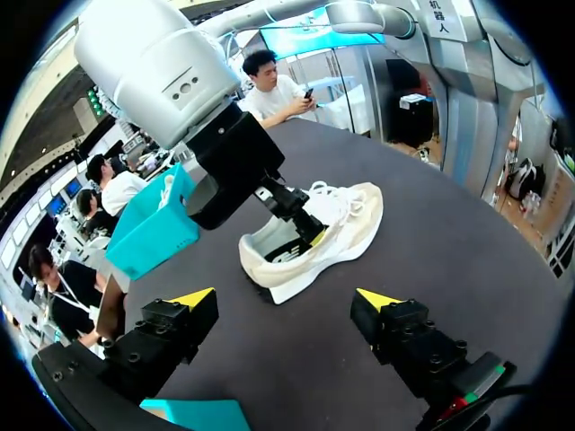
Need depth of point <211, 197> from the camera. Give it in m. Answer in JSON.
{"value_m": 0.162}

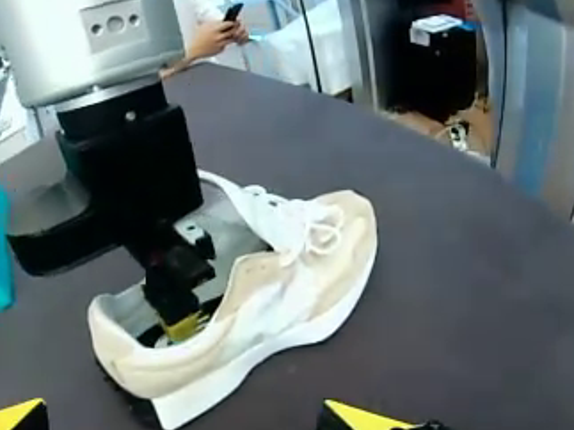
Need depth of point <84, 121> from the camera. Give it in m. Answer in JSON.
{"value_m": 0.160}

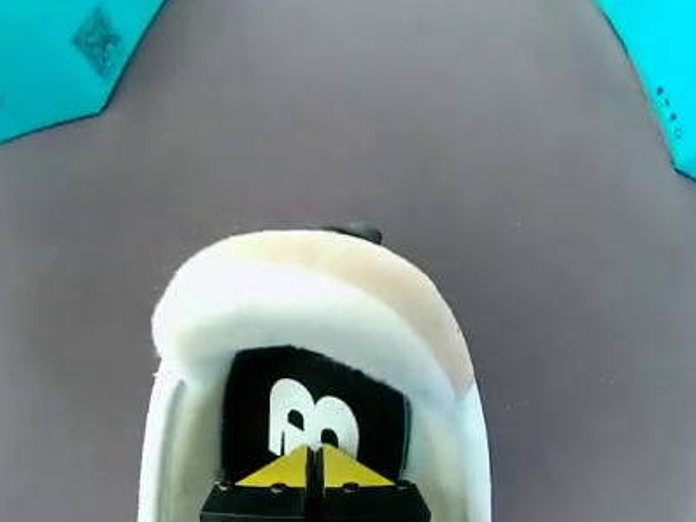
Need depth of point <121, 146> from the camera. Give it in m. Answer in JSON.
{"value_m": 0.193}

